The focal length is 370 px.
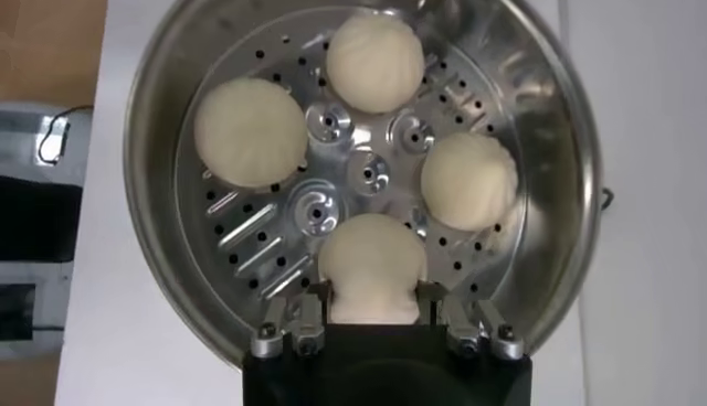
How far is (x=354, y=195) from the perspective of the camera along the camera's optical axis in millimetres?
280

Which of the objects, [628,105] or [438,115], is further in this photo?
[628,105]

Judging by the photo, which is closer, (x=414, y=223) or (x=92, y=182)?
(x=414, y=223)

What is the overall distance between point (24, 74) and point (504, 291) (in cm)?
140.1

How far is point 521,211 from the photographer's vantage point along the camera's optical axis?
0.963ft

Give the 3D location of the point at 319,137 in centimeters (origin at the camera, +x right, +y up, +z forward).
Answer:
(-2.9, 5.4, 28.1)

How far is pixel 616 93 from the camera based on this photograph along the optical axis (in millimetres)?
511

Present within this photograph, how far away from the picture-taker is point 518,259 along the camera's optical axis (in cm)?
28.8

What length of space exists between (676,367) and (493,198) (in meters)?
0.452

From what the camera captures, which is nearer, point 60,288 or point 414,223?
point 414,223

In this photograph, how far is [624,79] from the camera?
51.3 centimetres

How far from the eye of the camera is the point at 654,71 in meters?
0.518

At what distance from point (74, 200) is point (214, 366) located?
665 millimetres

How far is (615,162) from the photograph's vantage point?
1.672 feet

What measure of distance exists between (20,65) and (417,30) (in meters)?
1.300

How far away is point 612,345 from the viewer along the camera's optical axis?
1.539 feet

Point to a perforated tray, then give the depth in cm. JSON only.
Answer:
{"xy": [265, 227], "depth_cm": 26.3}

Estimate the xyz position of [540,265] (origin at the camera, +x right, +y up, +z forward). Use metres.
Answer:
(0.132, -0.042, 0.264)
